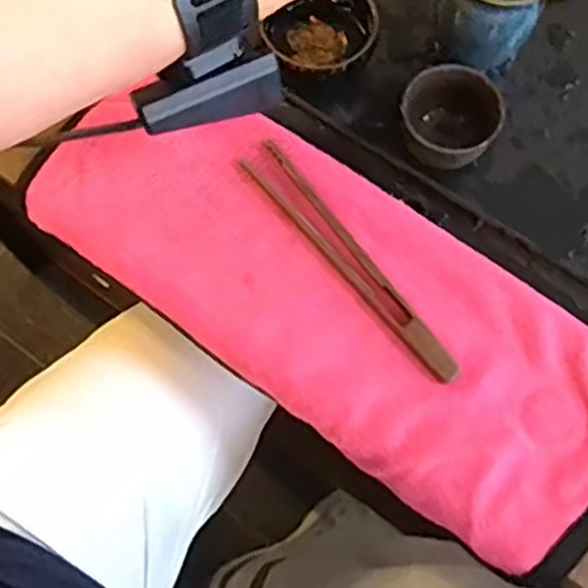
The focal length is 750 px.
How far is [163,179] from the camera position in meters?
0.460

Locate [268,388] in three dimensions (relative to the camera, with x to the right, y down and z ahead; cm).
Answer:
(-1.4, 5.2, 42.9)

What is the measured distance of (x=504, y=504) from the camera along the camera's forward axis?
400 mm

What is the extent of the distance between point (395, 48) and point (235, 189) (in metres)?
0.159

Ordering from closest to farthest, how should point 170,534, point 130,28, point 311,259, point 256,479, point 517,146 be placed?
point 130,28, point 311,259, point 517,146, point 170,534, point 256,479

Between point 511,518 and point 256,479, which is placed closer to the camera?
point 511,518

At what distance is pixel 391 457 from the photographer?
41.0 centimetres

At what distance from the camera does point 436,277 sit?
1.426 feet

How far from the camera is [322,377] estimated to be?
1.389 ft

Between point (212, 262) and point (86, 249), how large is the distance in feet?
0.251

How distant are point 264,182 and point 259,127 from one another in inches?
1.44

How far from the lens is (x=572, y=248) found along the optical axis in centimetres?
46.2

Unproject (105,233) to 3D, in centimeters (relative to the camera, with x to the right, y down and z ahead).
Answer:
(-11.3, -3.7, 45.1)

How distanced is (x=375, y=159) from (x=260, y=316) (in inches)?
5.65

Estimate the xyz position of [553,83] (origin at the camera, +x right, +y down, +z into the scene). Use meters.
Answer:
(0.176, -0.142, 0.495)

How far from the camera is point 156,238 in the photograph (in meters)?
0.451

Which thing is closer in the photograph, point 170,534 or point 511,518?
point 511,518

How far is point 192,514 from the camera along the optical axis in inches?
22.04

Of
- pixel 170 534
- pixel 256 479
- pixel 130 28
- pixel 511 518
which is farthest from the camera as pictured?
pixel 256 479

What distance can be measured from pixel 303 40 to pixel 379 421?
0.831 ft

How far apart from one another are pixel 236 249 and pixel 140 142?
0.094 metres

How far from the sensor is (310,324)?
431 mm

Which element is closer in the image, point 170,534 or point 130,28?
point 130,28
